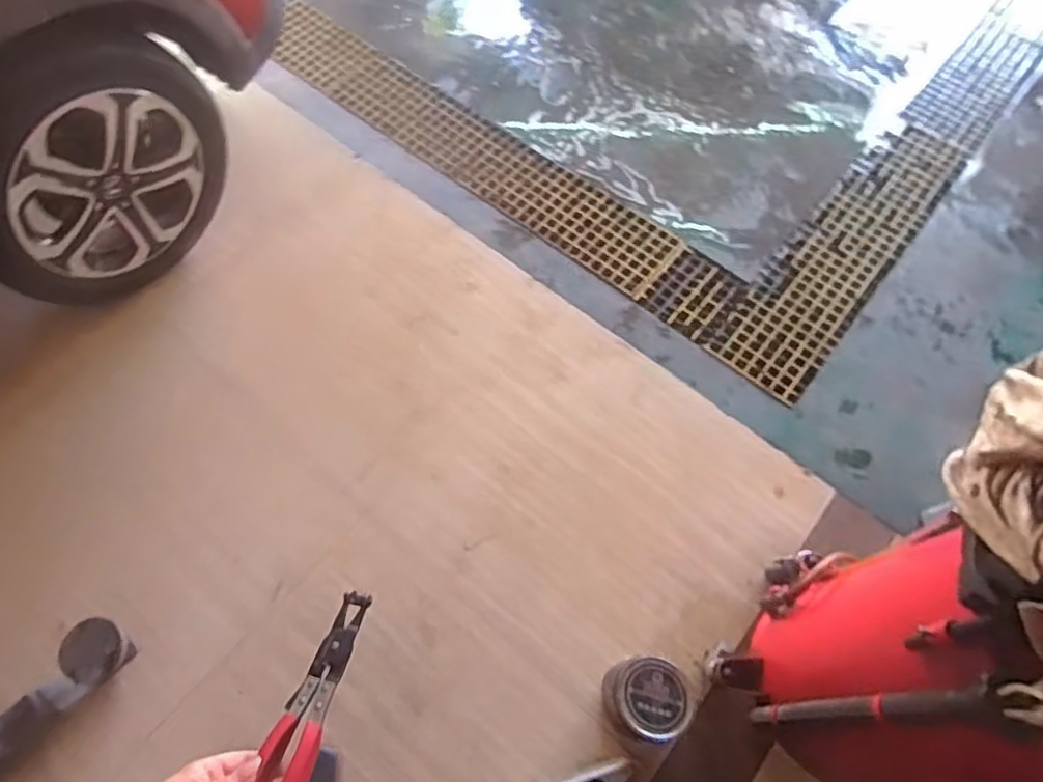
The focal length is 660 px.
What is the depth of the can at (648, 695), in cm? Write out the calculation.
Edge pixels: (603, 700), (694, 700)
Actual size ≈ 17.7 cm
Size in pixels = 694 − 603 = 91 px
Depth = focal length × actual size / size in pixels = 660 × 17.7 / 91 = 128.4 cm
